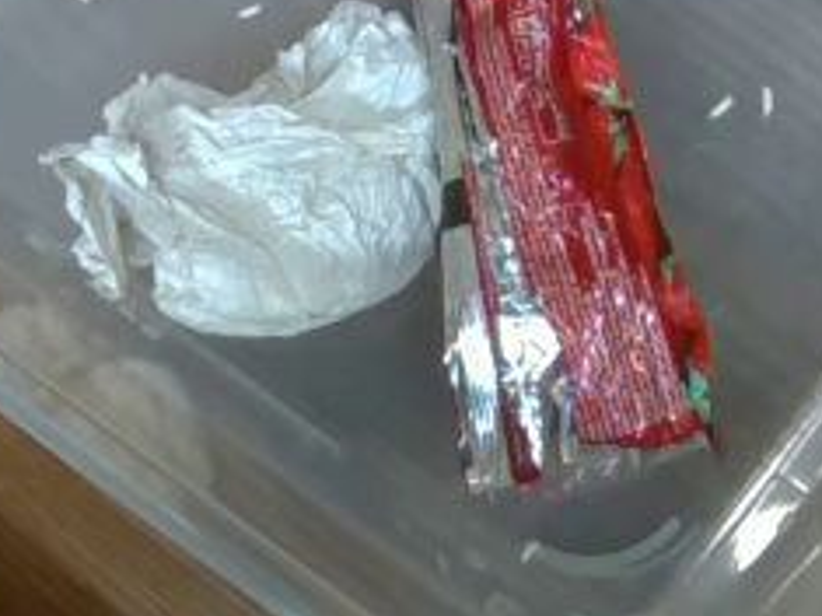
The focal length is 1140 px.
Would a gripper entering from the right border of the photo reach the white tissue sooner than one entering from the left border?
no
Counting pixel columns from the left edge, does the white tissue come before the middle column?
yes
